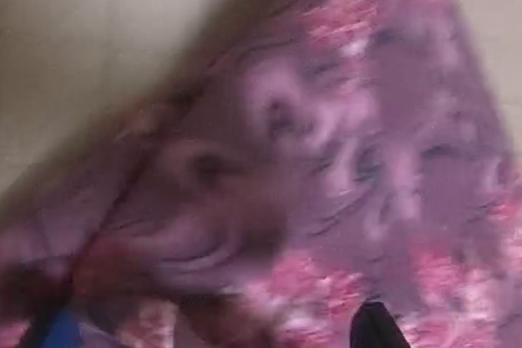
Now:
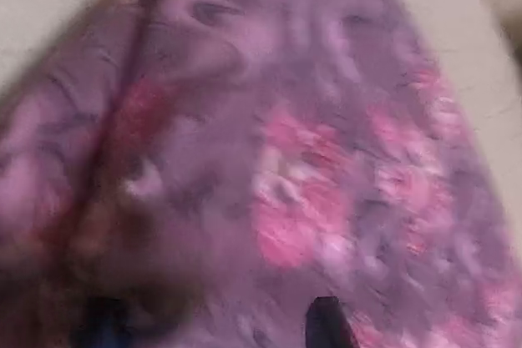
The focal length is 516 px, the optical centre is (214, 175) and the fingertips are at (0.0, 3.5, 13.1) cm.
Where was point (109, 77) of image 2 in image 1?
[93, 219]
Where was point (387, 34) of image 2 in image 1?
[471, 164]
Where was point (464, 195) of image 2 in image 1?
[512, 338]
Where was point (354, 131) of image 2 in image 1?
[387, 279]
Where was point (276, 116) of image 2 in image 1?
[288, 266]
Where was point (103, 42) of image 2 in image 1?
[96, 180]
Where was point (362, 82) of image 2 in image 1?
[422, 220]
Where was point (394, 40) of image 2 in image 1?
[478, 170]
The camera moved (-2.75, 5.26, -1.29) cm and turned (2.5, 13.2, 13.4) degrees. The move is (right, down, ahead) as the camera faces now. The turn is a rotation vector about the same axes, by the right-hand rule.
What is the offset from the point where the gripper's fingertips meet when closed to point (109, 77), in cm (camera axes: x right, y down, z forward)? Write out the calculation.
In image 1: (93, 219)
Lens distortion: small
Corrected for the turn = (93, 219) rotated by (-2.5, -13.2, -13.4) degrees = (-24, 290)
Parallax in y = 290 - 77 = 213 px
Pixels from centre = 290 - 175 = 115 px
Depth = (focal length * move down - pixels from centre * move ahead) / parallax = (516 * 5.26 - 115 * (-1.29)) / 213 = (2714.16 - (-148.35)) / 213 = 2862.51 / 213 = 13.4 cm
Right of the camera = (x - centre x) * depth / focal length = (109 - 214) * 13.4 / 516 = -2.7 cm
Down from the camera = (y - centre y) * depth / focal length = (77 - 175) * 13.4 / 516 = -2.5 cm
From the fingertips = (right, down, depth) - fingertips = (-2.7, -2.5, 13.4) - (0.0, 3.5, 13.1) = (-2.7, -6.0, 0.3) cm
Between the fingers? no
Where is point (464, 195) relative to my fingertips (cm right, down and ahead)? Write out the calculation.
In image 1: (512, 338)
Lens distortion: too large to triangulate
Depth by eye: about 26.5 cm
Right of the camera: about 14.1 cm
Down from the camera: about 1.2 cm
From the fingertips = (right, down, depth) - fingertips = (14.1, 1.2, 26.5) - (0.0, 3.5, 13.1) = (14.1, -2.3, 13.4) cm
Between the fingers? no
